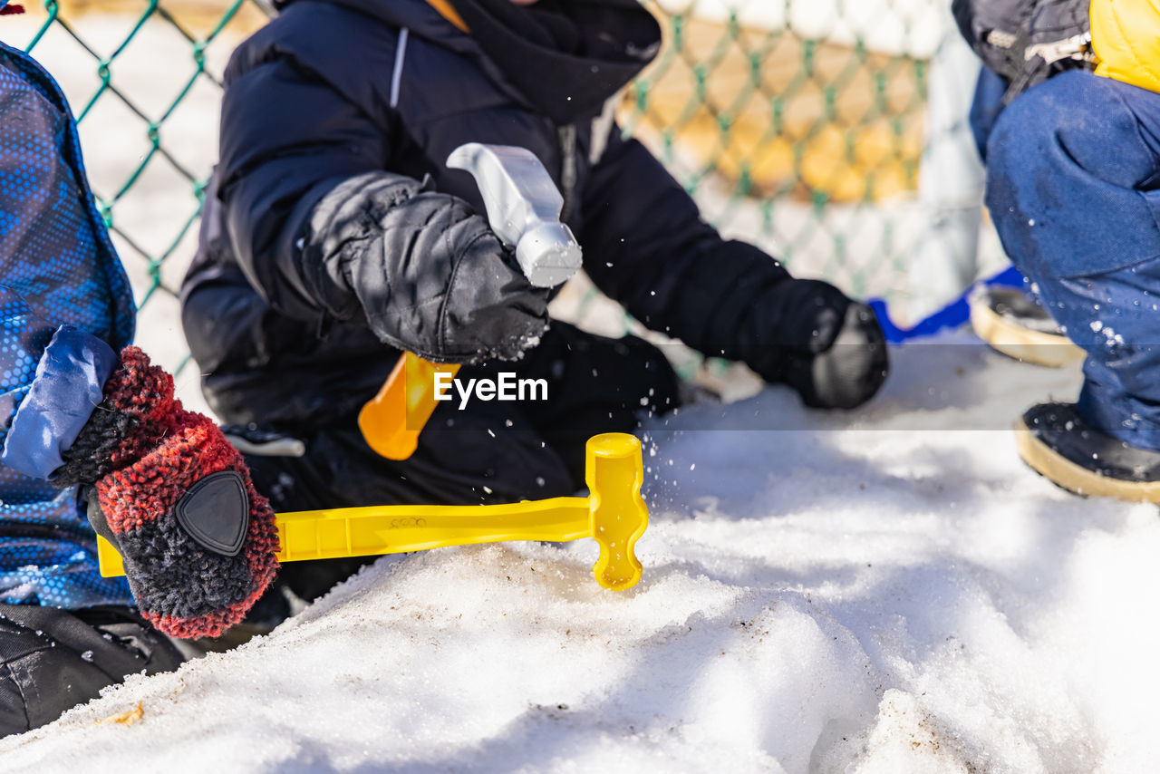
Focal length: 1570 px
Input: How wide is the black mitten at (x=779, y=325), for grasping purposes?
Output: 0.3 ft.
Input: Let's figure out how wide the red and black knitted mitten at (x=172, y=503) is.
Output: 0.3 ft.
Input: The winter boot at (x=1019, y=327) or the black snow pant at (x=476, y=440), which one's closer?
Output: The black snow pant.
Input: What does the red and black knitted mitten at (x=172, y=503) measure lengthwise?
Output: 0.5 ft.
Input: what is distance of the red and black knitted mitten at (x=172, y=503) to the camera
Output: 2.9 ft.
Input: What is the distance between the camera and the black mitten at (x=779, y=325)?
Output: 4.4 ft.
